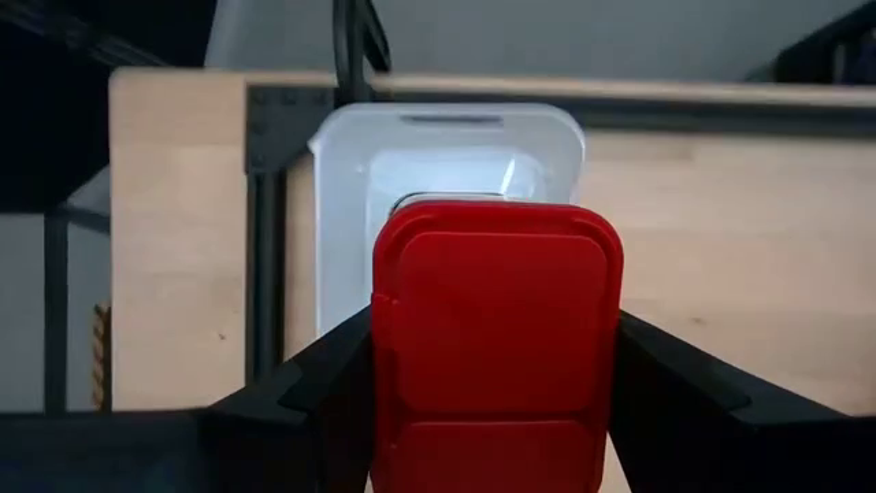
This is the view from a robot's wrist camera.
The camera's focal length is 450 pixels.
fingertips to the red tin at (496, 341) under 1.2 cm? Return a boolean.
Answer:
False
